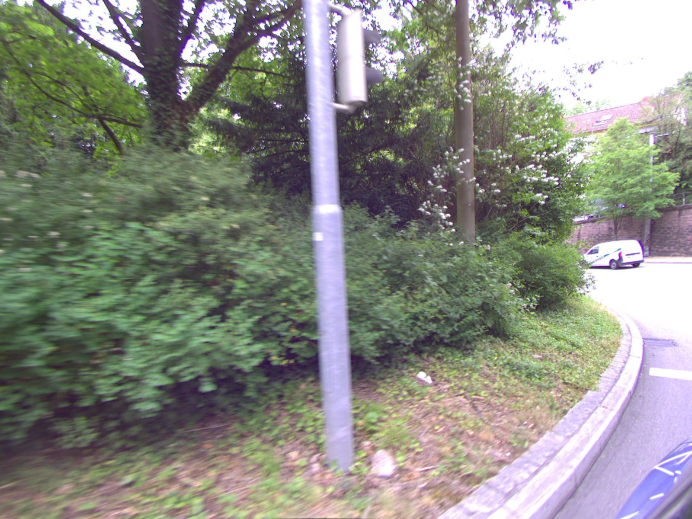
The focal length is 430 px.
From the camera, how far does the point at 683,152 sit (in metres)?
40.0

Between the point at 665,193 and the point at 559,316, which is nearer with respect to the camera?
the point at 559,316

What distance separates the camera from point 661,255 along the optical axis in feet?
111

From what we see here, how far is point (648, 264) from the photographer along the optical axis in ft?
96.1

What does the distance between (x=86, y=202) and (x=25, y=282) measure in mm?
871

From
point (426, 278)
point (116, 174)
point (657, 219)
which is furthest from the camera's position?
point (657, 219)

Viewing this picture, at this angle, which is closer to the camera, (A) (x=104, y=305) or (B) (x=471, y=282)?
(A) (x=104, y=305)

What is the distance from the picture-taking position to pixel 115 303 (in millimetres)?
2695

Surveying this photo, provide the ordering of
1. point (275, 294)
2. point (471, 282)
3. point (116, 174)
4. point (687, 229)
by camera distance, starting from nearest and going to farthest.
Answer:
point (116, 174) → point (275, 294) → point (471, 282) → point (687, 229)

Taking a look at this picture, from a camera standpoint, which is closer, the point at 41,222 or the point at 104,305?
the point at 104,305

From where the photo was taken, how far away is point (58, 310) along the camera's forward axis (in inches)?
95.4

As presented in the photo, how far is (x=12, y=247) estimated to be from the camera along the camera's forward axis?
9.33 feet

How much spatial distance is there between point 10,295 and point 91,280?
0.45m

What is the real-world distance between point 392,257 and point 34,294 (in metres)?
3.21

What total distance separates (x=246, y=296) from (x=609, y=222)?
44.1 m

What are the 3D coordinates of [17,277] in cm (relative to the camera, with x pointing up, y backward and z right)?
(-11, -267, -212)

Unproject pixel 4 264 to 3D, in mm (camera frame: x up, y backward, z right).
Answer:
(-26, -2575, -2131)

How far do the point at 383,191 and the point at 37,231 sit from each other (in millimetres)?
8376

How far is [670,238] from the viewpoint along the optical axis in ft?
113

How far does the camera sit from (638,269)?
27576mm

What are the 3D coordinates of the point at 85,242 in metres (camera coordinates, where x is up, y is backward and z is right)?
(0.10, -2.55, -1.59)

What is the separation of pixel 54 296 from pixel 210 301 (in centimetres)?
97

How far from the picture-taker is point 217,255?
3055 mm
